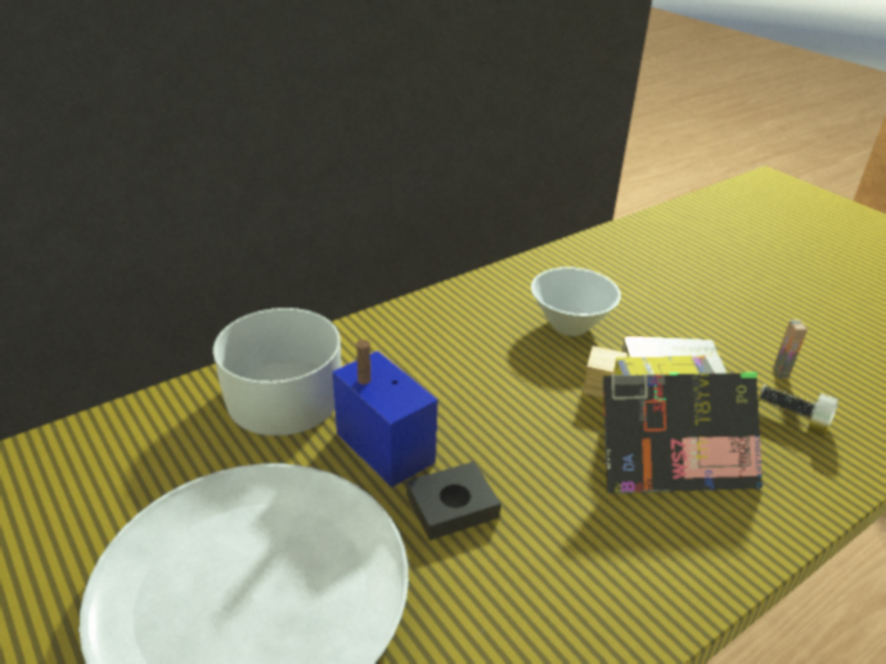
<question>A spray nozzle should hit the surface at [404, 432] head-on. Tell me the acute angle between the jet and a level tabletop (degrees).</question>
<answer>0 degrees</answer>
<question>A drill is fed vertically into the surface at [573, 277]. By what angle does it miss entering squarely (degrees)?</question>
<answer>63 degrees</answer>
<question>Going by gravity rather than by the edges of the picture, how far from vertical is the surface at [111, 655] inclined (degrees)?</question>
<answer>67 degrees</answer>
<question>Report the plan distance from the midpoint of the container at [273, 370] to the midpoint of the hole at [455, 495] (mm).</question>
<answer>220 mm</answer>
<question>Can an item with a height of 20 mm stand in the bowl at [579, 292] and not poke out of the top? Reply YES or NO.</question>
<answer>YES</answer>
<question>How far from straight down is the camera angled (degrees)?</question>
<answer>54 degrees</answer>
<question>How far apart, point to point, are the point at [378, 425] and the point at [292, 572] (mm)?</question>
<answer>134 mm</answer>
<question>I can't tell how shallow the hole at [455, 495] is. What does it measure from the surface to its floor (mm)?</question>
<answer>13 mm</answer>
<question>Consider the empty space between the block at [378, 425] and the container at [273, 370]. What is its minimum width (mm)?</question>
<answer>18 mm</answer>
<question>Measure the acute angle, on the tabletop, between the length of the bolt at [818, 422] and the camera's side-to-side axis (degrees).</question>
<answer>32 degrees</answer>
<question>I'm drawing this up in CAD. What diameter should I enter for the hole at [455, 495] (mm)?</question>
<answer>27 mm</answer>
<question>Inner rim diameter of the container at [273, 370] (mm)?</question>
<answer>114 mm</answer>
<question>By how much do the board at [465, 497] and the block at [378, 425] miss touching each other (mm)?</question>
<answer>14 mm</answer>
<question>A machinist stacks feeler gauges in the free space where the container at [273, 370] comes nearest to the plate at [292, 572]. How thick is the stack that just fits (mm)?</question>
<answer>54 mm</answer>
